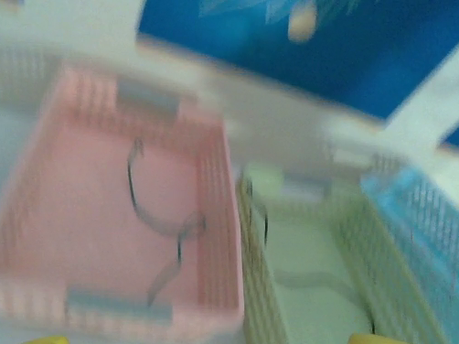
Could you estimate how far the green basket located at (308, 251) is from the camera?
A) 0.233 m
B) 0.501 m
B) 0.501 m
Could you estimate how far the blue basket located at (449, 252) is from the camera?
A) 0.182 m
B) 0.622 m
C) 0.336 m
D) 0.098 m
B) 0.622 m
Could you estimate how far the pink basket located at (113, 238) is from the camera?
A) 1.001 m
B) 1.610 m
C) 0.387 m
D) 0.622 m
C) 0.387 m
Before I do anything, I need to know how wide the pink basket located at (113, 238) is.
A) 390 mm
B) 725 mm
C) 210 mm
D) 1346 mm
C) 210 mm
